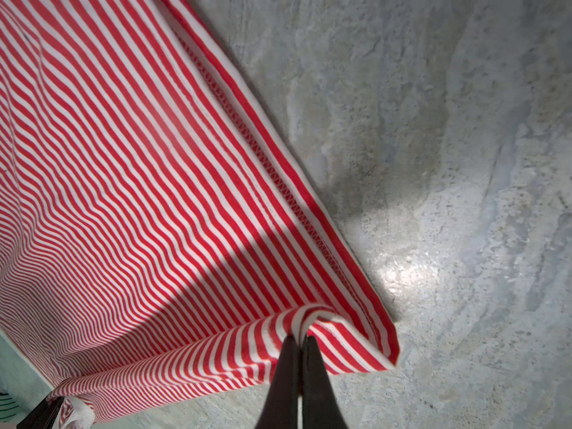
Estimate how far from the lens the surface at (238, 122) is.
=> It's roughly 11.8 centimeters from the lens.
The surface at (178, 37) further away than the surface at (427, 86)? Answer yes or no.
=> yes
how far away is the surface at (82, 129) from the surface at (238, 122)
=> It's about 11.1 centimeters.
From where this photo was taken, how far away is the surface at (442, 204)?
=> Close to 10.0 centimeters.
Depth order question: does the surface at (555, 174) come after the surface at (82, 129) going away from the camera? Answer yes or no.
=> no
